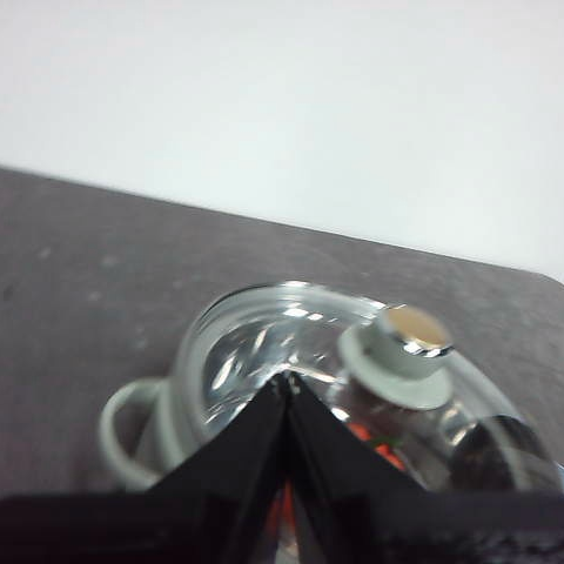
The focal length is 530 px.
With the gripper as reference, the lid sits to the right.
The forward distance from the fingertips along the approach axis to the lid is 15 cm.
